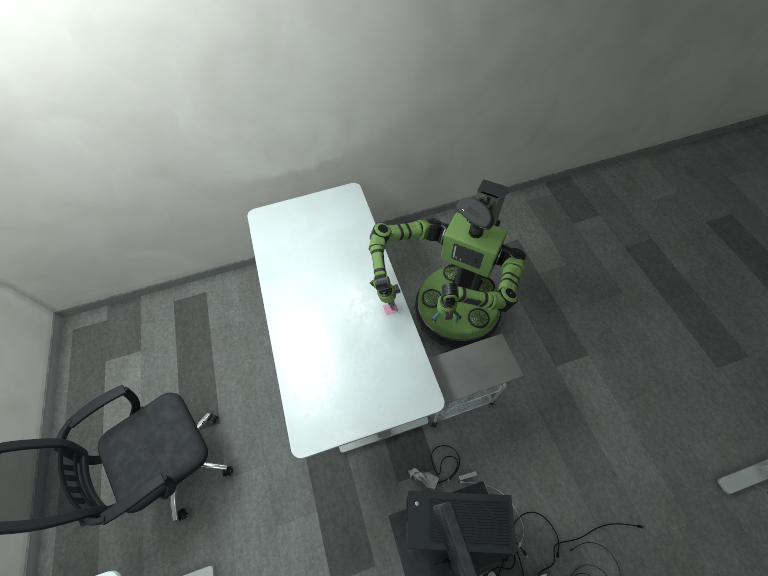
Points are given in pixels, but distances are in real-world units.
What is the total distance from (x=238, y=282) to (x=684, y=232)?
3450 millimetres

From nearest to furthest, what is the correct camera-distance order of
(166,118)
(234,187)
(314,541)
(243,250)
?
(166,118) → (314,541) → (234,187) → (243,250)

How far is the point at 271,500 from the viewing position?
2.264 meters

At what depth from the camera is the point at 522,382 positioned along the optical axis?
99.85 inches

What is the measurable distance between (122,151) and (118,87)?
352 mm

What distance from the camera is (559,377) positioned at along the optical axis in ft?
8.340

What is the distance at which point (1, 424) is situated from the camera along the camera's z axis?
86.58 inches

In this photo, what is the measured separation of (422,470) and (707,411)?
1.775 metres

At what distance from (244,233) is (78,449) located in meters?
1.534

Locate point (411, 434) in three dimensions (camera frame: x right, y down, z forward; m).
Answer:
(0.168, 0.894, 2.409)

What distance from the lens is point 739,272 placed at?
2.862 metres

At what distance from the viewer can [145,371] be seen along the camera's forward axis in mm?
2679

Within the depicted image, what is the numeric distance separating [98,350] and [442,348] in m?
2.401

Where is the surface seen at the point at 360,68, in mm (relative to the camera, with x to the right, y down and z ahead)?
(-121, -1131, 2034)

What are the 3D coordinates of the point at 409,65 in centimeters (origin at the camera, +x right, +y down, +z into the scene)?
(13.6, -118.5, 210.3)

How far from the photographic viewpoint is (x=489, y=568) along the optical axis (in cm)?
206.6

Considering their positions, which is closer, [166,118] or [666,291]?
[166,118]

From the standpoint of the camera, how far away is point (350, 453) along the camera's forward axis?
2.370 meters

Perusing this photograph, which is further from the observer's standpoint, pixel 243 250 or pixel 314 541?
pixel 243 250

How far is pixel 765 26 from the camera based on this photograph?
2654 millimetres

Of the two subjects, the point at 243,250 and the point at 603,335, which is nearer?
the point at 603,335

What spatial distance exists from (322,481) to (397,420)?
0.896 meters

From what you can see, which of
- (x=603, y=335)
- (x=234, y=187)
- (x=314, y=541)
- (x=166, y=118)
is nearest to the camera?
(x=166, y=118)
